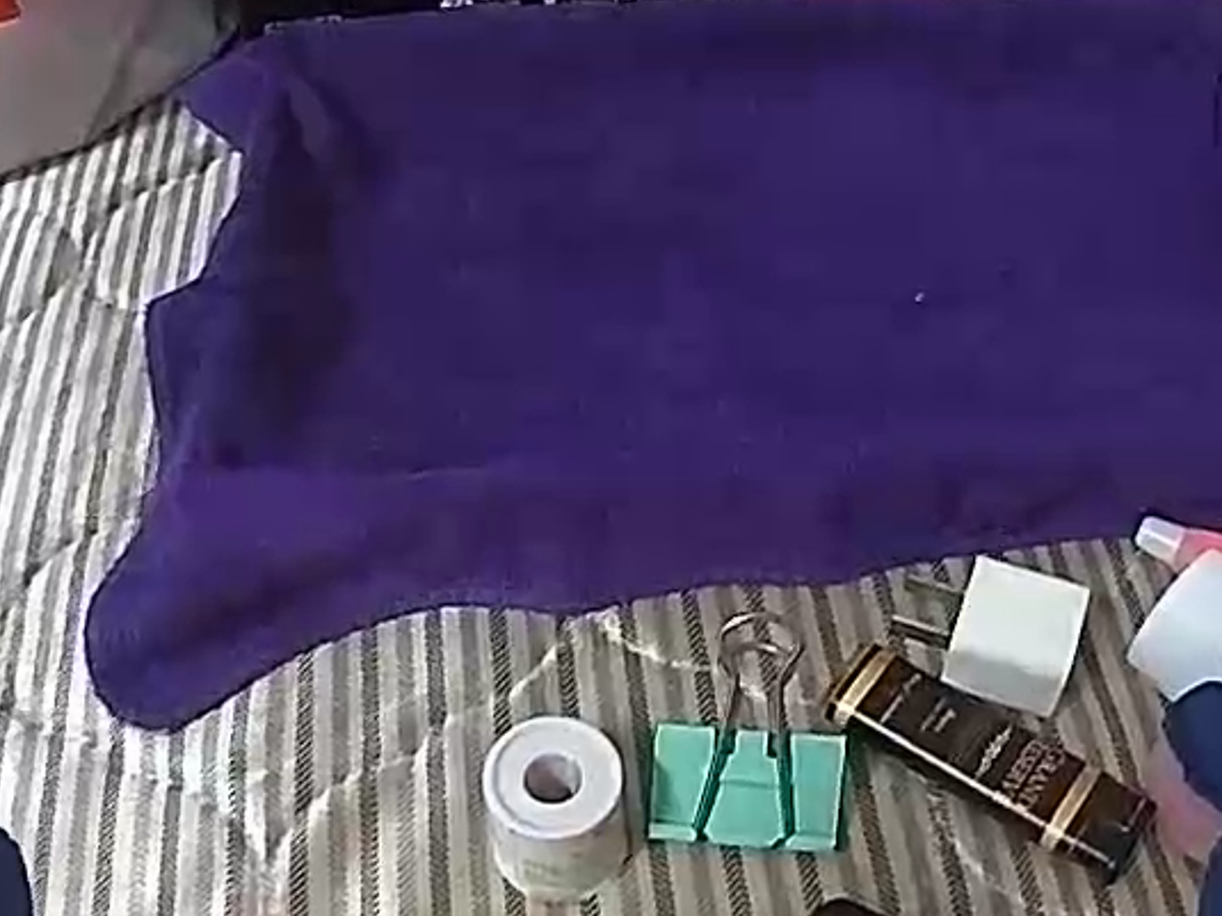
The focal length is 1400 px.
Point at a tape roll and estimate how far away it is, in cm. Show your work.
Location: (556, 807)
Endpoints: (482, 816), (634, 800)
Apparent size = sqrt((634 - 482)**2 + (816 - 800)**2) = 153 px
True size ~ 3.1 cm
Distance = focal length * true size / apparent size = 1400 * 3.1 / 153 = 28.4 cm
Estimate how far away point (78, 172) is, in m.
0.473
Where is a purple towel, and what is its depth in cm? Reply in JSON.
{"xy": [780, 300], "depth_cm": 40.7}
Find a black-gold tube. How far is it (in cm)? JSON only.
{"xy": [990, 761], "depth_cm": 29.8}
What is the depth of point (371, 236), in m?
0.430
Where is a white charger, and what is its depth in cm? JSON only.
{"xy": [1013, 631], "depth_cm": 30.4}
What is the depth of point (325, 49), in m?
0.453
